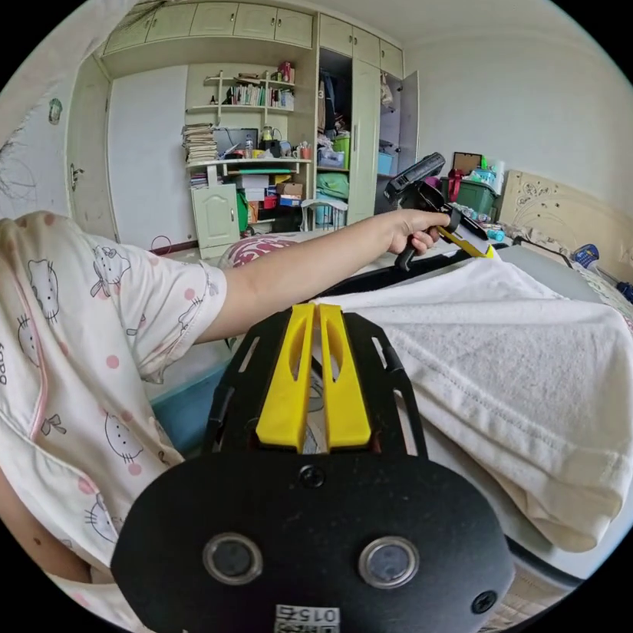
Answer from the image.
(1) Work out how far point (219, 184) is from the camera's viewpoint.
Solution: I'd say 1840 mm.
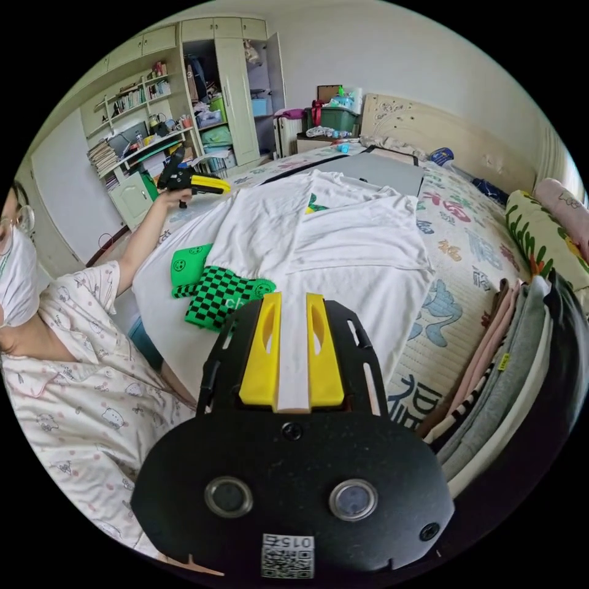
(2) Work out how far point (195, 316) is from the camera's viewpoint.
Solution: I'd say 245 mm.
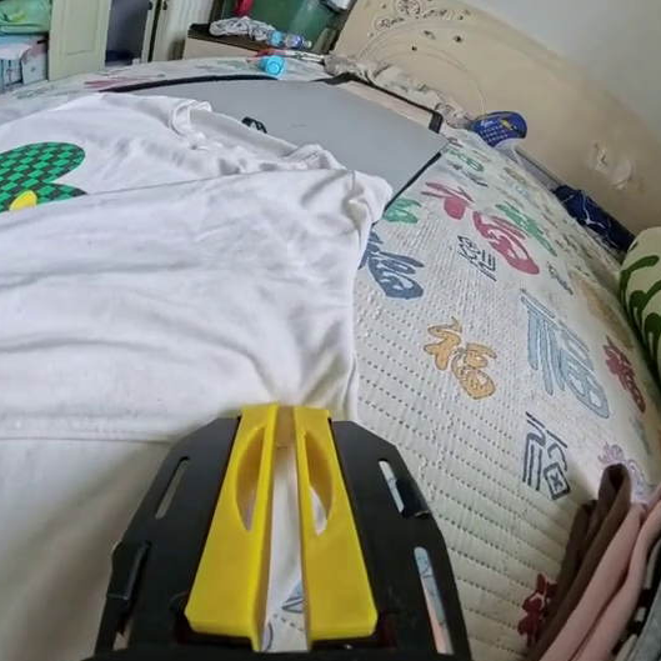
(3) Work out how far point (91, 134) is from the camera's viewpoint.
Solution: I'd say 340 mm.
